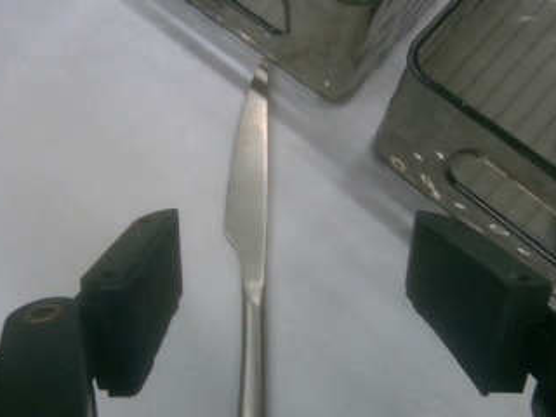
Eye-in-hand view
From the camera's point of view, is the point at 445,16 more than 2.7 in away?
Yes.
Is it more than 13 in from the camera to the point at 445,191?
No.
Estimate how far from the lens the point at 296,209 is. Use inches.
About 8 in.
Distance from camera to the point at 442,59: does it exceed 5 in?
Yes.
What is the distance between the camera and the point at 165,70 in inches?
About 8 in.
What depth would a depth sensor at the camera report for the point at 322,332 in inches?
About 7 in.
